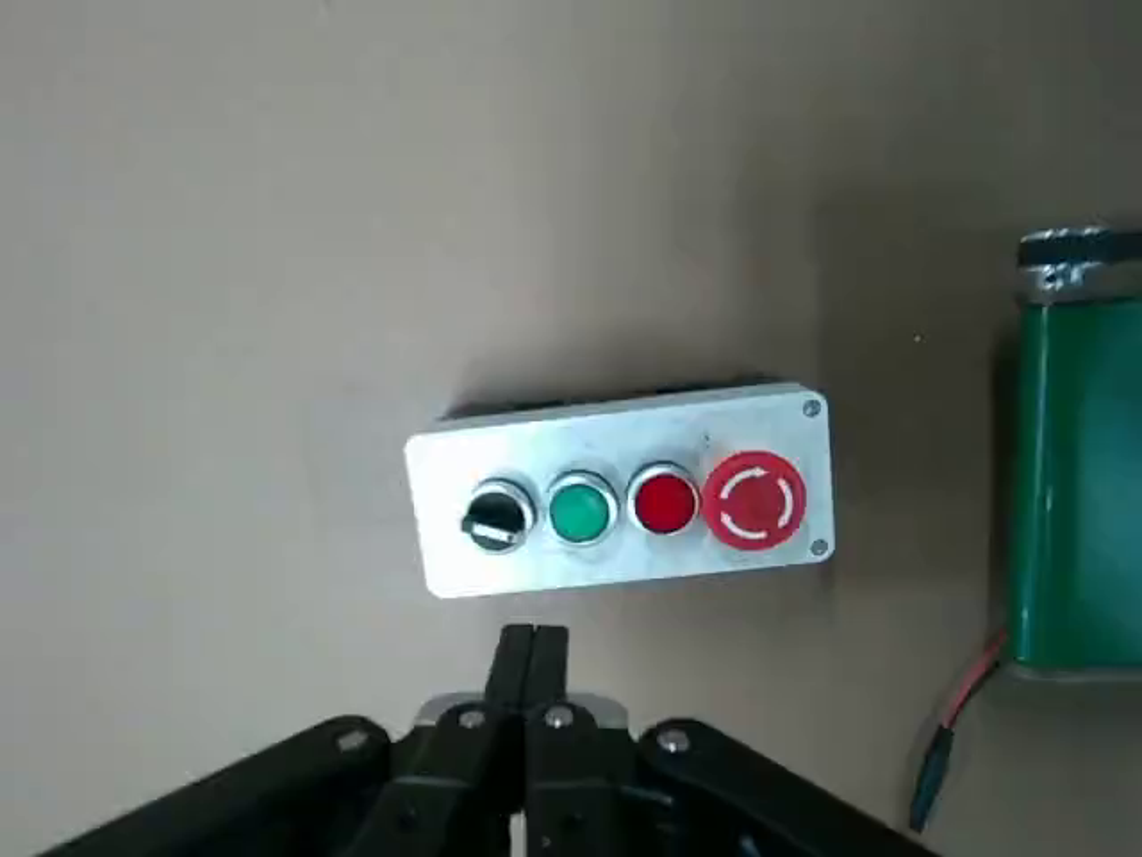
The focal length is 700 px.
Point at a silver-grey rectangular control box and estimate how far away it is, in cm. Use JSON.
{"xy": [620, 491], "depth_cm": 27.8}
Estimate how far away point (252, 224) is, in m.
0.333
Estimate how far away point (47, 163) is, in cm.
33.2
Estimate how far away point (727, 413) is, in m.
0.272
